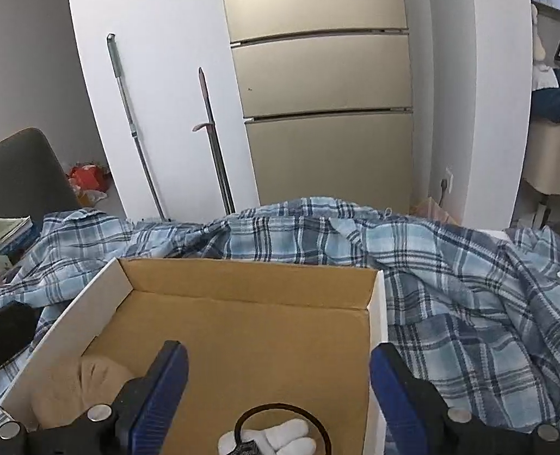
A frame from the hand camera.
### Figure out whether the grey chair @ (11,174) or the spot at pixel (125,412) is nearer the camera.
spot at pixel (125,412)

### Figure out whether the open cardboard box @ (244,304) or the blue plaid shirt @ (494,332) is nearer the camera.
blue plaid shirt

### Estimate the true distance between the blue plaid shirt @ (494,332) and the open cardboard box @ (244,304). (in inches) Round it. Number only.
8

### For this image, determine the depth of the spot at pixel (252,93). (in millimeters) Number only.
976

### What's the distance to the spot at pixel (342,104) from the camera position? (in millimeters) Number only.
960

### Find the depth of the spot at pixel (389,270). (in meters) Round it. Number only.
0.29

